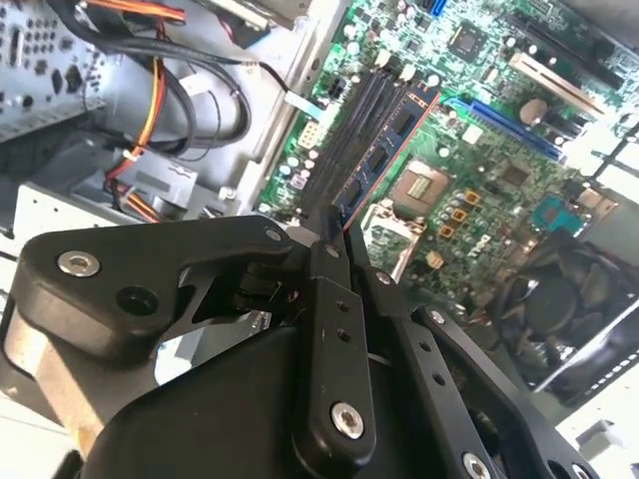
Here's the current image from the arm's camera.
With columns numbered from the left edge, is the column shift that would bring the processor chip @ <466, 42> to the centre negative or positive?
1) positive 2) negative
2
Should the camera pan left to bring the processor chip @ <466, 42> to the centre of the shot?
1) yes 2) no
2
